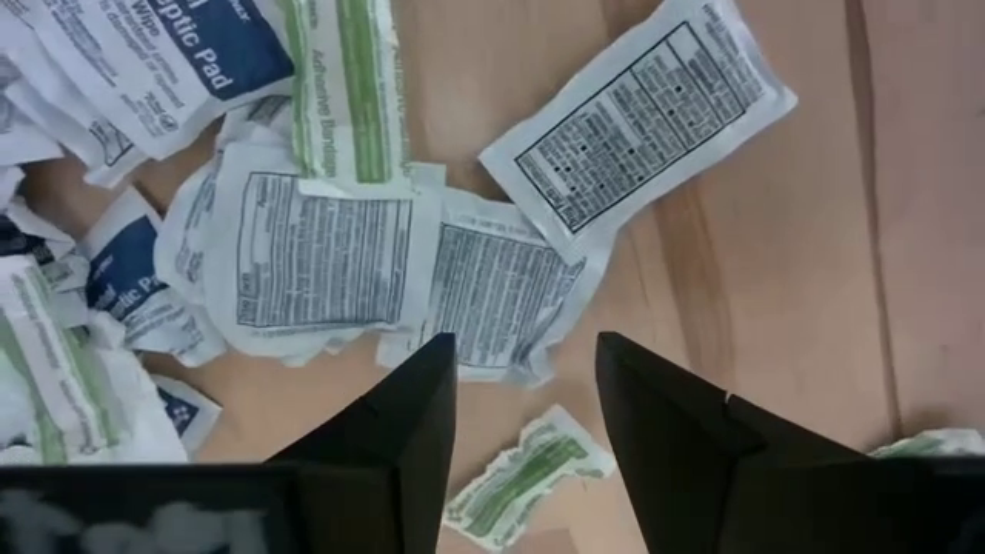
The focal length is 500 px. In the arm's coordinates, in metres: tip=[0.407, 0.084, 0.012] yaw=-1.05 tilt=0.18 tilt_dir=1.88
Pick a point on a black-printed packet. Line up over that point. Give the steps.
Black-printed packet: at (493, 293)
Spot straight below the gripper: (540, 329)
Error right in the picture ≈ -0.012 m
Error up in the picture ≈ 0.010 m
Picture right, in the arm's axes = (cos(yaw), sin(yaw)) = (cos(-1.05), sin(-1.05)) = (0.498, -0.867)
Picture up, in the arm's axes = (-sin(yaw), cos(yaw)) = (0.867, 0.498)
Move = error right × picture right + error up × picture up = -0.012 × (0.498, -0.867) + 0.010 × (0.867, 0.498) = (0.003, 0.015) m
Goal = tip + move = (0.407, 0.084) + (0.003, 0.015) = (0.410, 0.099) m
Distance to move = √(0.003² + 0.015²) = 0.015 m
Lined up before moving (within 0.02 m)? 0.015 < 0.02, so yes
